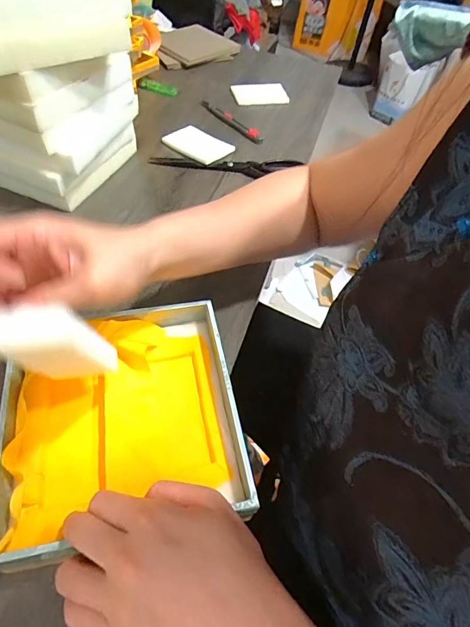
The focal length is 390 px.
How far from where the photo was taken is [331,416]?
27.4 centimetres

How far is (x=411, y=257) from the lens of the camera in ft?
0.760

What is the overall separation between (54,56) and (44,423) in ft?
1.199

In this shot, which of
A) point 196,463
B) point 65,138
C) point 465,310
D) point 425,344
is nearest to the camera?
point 465,310

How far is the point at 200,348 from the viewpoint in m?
0.379

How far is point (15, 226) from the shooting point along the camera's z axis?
0.761 ft

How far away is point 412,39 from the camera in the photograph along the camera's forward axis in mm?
1058

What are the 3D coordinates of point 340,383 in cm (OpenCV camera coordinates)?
(7.0, 4.7, 27.1)

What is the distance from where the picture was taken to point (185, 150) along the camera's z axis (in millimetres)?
622

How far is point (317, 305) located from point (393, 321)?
1196 millimetres

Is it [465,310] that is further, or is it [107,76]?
[107,76]

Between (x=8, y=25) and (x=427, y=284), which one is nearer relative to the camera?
(x=427, y=284)

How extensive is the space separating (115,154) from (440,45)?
1.005 m

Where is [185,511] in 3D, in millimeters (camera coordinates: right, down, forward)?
(-31, 117, 238)

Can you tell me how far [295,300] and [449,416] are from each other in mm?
1200

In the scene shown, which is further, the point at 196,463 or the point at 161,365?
the point at 161,365

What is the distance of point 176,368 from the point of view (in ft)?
1.209

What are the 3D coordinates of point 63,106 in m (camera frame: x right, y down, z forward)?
(-0.198, -0.238, 0.430)

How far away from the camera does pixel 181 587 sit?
212 mm

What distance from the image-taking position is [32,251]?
237mm

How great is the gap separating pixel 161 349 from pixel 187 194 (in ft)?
0.969

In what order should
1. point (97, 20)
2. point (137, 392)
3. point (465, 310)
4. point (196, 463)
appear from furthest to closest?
point (97, 20), point (137, 392), point (196, 463), point (465, 310)

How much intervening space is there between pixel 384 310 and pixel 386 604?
6.15 inches
